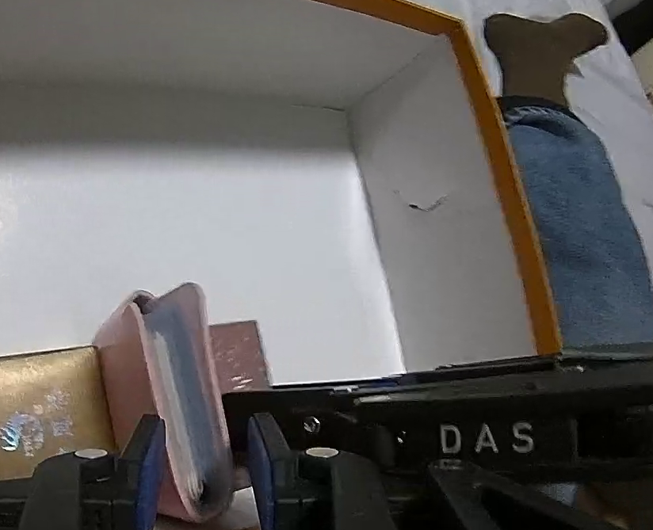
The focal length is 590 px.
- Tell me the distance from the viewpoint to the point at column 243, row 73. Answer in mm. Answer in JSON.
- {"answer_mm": 306}
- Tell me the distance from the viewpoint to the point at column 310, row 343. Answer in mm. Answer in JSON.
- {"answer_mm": 306}
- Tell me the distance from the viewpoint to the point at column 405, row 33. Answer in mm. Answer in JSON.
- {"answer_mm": 300}
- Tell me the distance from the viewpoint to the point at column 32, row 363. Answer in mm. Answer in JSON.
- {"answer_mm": 183}
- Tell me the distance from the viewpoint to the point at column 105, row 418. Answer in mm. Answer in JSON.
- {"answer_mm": 196}
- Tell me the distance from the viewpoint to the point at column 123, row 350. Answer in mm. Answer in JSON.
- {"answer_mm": 179}
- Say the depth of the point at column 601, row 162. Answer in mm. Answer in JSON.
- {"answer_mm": 433}
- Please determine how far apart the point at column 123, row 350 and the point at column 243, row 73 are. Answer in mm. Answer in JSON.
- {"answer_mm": 183}
